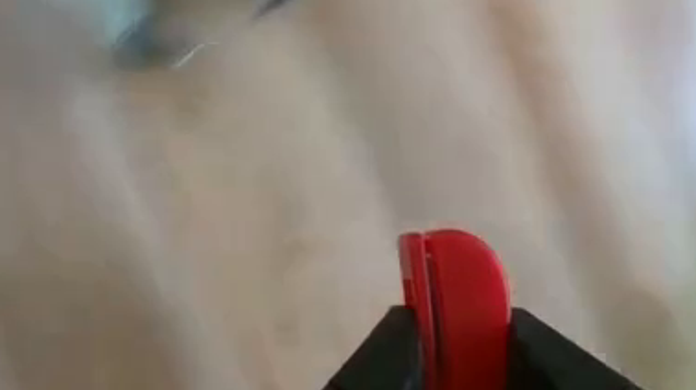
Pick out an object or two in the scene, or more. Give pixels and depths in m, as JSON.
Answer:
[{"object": "small red stapler", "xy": [455, 328], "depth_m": 0.099}]

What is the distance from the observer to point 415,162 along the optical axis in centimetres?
15.8

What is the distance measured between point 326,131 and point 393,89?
0.069ft

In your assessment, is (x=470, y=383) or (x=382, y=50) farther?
(x=382, y=50)

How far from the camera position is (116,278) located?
0.142 meters

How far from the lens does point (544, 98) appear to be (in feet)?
0.546

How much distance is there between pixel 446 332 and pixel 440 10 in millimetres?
96

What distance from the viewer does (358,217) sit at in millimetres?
154

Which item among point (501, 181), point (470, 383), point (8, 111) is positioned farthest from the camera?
point (501, 181)

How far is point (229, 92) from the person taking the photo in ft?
0.489

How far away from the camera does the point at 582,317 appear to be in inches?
6.55

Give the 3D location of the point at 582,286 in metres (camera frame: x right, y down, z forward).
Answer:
(0.068, 0.026, 0.167)

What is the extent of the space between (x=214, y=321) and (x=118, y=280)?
0.023m

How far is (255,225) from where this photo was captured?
149mm

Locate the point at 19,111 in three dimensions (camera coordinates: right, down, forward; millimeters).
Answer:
(-71, -18, 140)

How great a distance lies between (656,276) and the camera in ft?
0.562

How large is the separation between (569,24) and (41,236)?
0.147 meters

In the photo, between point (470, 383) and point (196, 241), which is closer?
point (470, 383)
